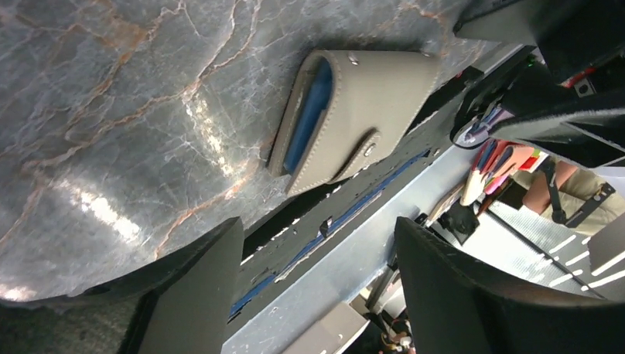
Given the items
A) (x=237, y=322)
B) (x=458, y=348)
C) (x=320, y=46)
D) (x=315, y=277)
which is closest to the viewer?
(x=458, y=348)

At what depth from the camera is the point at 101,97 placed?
0.098 m

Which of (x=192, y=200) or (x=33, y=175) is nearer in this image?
(x=33, y=175)

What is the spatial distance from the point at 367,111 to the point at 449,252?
9.5cm

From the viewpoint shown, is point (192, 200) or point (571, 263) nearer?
point (192, 200)

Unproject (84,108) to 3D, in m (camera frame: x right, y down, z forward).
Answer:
(-0.065, -0.019, 0.096)

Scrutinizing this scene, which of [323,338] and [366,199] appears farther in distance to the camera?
[323,338]

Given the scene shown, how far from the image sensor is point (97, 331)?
5.1 centimetres

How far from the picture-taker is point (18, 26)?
0.249 ft

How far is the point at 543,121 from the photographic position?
18.4 centimetres

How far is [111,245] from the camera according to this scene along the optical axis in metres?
0.138

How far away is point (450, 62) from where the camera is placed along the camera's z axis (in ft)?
0.832

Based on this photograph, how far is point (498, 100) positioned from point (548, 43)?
150 millimetres

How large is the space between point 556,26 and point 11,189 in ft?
1.001

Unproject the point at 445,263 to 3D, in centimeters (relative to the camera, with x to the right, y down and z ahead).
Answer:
(3.6, 2.3, 8.9)

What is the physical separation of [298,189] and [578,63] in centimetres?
20.7

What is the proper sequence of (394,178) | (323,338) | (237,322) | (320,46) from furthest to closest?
(323,338) > (394,178) > (237,322) > (320,46)

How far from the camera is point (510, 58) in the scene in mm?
357

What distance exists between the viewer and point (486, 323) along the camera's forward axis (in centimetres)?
6.2

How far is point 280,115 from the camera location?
15.8 cm

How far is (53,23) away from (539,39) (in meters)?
0.281

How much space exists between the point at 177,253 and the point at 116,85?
52 mm

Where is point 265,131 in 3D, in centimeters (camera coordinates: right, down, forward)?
(-2.2, -2.1, 15.9)
